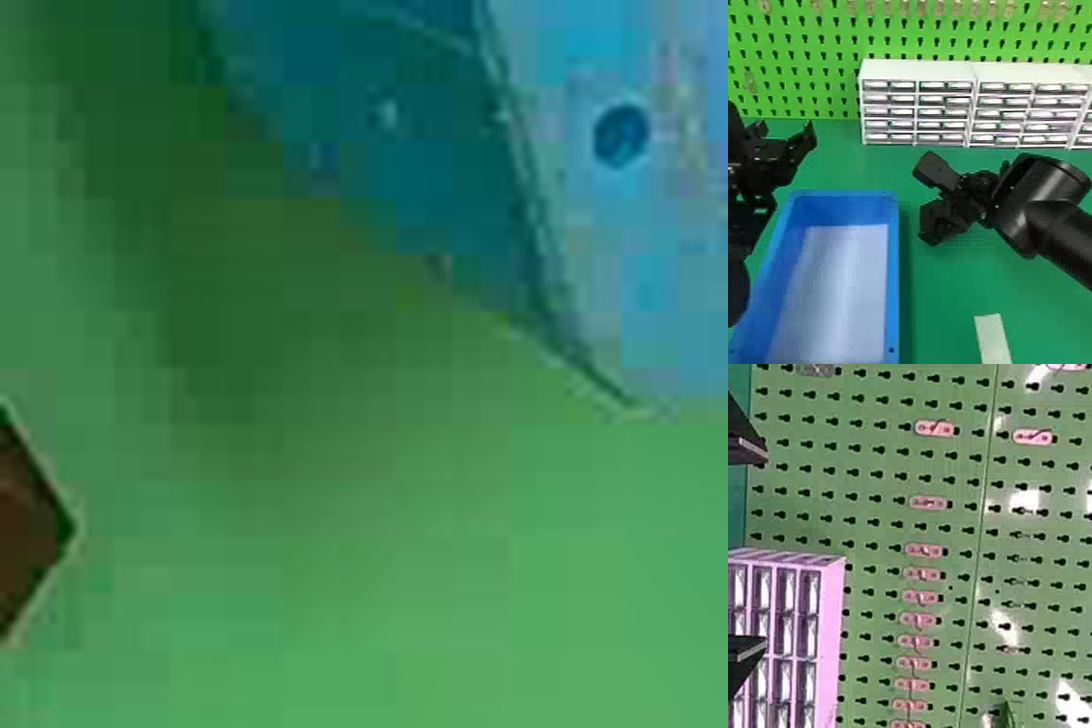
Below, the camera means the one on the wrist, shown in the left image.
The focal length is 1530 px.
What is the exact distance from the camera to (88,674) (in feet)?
0.895

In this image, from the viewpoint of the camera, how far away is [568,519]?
0.306m

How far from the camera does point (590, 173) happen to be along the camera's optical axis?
0.152 meters

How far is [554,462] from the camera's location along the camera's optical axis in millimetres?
299

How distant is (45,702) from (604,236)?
0.513 ft

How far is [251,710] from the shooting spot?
0.952 feet

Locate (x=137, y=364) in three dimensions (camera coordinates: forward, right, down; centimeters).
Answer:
(25.5, -3.6, 0.0)

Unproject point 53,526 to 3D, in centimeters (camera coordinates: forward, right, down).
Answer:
(20.6, -4.0, 2.1)

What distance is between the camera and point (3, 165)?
9.23 inches

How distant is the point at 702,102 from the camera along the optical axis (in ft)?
0.624

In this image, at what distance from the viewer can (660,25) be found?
149 mm

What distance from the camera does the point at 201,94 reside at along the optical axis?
24.3 cm

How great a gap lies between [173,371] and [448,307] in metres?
0.051

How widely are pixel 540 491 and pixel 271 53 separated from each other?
123 millimetres

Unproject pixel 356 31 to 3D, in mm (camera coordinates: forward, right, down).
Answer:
(178, -1, -39)

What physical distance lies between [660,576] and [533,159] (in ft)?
0.629

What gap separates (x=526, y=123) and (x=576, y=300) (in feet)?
0.067
